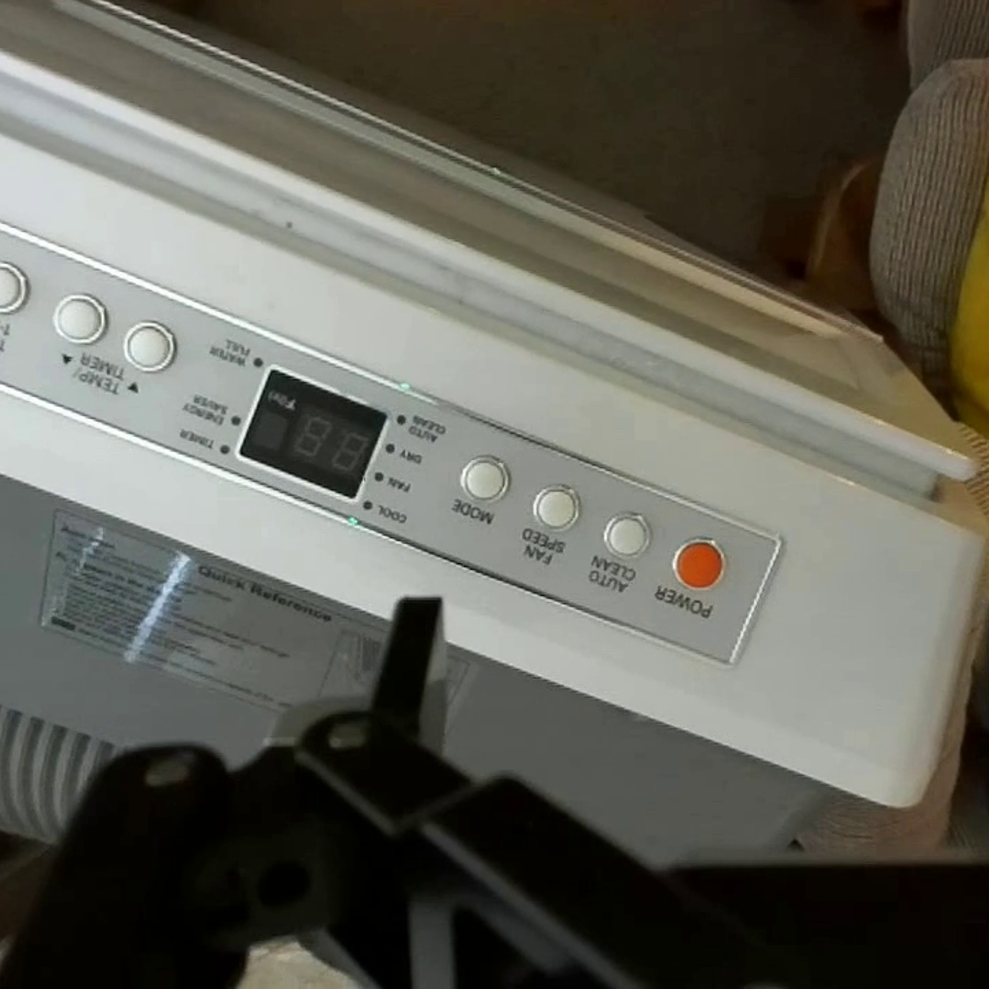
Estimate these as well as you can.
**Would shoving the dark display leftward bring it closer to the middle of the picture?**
No.

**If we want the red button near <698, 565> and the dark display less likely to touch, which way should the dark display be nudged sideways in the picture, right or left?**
Left.

